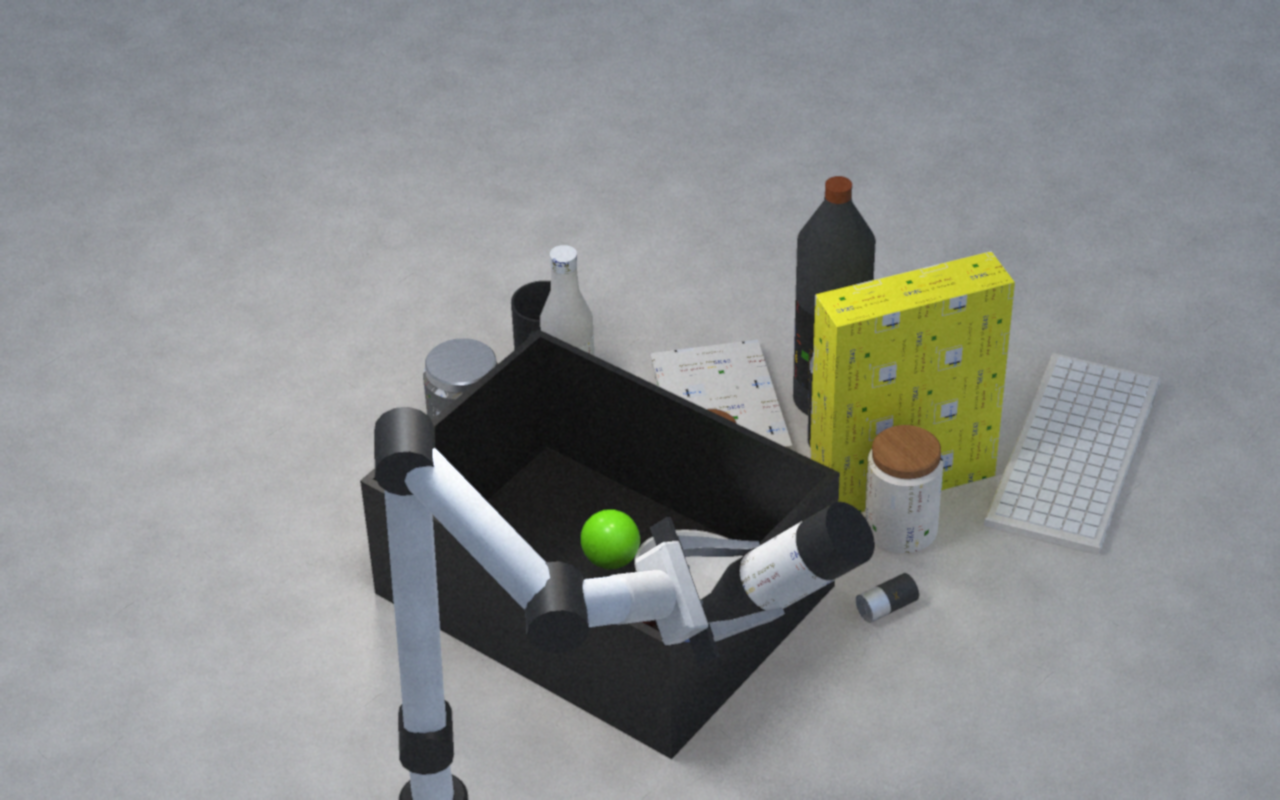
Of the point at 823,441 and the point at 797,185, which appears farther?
the point at 797,185

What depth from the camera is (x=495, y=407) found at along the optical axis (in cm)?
274.1

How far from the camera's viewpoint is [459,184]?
325.7 centimetres

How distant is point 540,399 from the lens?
2.81 m

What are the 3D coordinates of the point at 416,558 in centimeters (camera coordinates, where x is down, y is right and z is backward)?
(14.0, -19.8, -220.3)

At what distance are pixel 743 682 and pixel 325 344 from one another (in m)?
0.74

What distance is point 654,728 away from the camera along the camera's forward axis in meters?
2.51

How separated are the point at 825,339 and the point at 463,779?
59.6 cm

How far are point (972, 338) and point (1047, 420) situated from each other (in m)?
0.25

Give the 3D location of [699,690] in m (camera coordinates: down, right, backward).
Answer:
(0.293, 0.060, -2.511)

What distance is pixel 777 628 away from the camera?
261.4 cm

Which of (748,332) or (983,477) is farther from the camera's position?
(748,332)

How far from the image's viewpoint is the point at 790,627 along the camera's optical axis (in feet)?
8.67

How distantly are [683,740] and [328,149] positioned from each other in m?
1.14

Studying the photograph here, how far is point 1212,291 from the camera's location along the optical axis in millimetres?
3061

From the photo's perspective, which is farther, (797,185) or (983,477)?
(797,185)

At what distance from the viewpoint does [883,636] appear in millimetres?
2643
